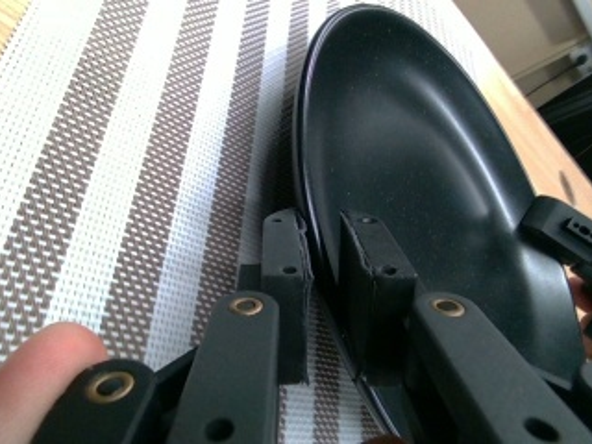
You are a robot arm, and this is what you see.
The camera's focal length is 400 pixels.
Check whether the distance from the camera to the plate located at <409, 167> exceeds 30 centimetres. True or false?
False.

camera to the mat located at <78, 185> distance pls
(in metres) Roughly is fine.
Close to 0.09 metres.

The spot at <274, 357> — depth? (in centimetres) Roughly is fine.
Roughly 6 centimetres from the viewpoint.

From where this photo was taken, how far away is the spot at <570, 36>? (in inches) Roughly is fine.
65 inches from the camera.

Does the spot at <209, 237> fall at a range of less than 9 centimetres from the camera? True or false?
False.

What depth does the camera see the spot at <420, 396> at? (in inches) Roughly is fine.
Around 3 inches.

